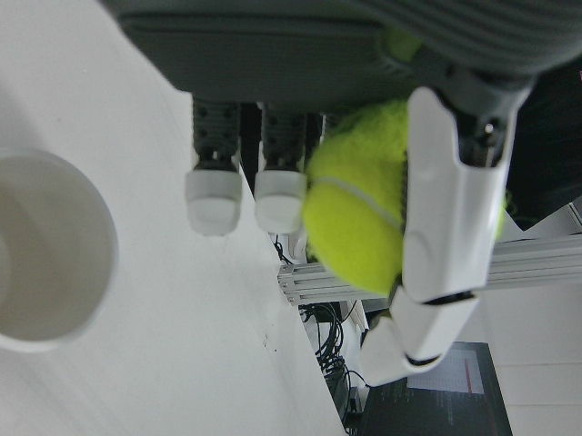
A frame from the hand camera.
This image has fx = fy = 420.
Q1. Could you estimate how far point (254, 412) is from the camera? Answer in cm.
A1. 55.6 centimetres

Q2. I need to know which of point (39, 102) and the ball seen at (359, 223) is farther from the camera.
A2. point (39, 102)

Q3. distance from camera to point (233, 324)? Answer in cm.
A3. 53.6 centimetres

Q4. Estimate the camera's range to point (417, 79). Answer in cm.
A4. 8.1 centimetres

Q5. Please tell me the depth of point (346, 93) as seen from the camera. Answer in cm.
A5. 9.8 centimetres

Q6. Quick one: depth of point (185, 287)? Answer in cm.
A6. 45.1 centimetres

Q7. the depth at point (113, 37)? Answer in cm.
A7. 39.8 centimetres

